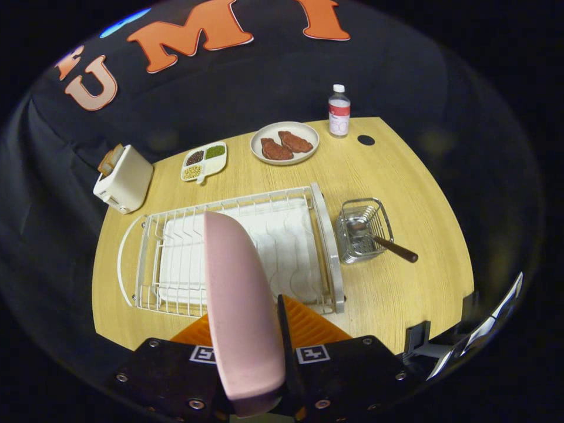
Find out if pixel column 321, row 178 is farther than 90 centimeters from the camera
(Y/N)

N

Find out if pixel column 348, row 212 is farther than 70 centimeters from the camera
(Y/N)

N

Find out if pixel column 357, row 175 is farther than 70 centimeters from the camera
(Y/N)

N

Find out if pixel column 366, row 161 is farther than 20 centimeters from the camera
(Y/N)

Y

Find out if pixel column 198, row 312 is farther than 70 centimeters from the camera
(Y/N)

N

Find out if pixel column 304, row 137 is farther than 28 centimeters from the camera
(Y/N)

Y

